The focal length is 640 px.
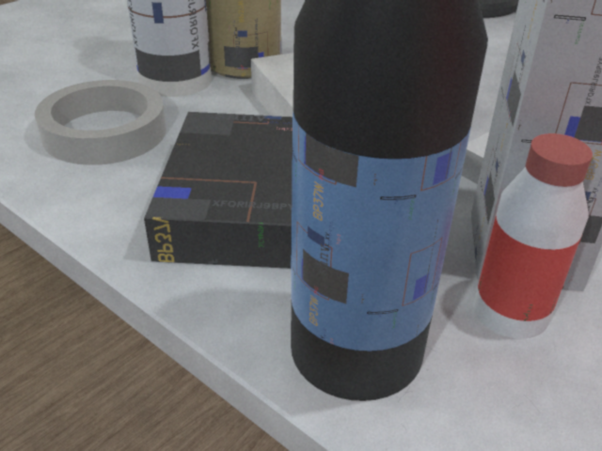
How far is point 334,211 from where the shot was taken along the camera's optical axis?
0.268 m

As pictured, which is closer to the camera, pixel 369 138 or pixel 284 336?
pixel 369 138

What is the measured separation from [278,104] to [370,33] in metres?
0.334

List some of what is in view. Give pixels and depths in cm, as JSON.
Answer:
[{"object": "bottle", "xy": [534, 238], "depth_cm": 32.8}]

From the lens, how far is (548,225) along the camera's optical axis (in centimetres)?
32.3

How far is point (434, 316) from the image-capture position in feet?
1.268

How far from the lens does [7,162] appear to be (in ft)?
1.674

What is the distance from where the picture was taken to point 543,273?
34.1 centimetres

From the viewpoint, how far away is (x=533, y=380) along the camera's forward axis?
0.350 metres

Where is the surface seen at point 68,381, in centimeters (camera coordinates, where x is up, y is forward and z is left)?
(-36.0, 151.3, 53.7)

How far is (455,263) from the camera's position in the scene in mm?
425

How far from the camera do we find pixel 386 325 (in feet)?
0.993

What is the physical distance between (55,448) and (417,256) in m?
1.313

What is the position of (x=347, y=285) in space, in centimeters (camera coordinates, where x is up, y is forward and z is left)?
(-2.7, 28.8, -2.1)

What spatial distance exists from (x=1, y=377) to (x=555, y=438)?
58.01 inches

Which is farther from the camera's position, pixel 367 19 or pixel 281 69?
pixel 281 69

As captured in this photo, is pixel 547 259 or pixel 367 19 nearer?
pixel 367 19

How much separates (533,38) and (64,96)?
15.27 inches
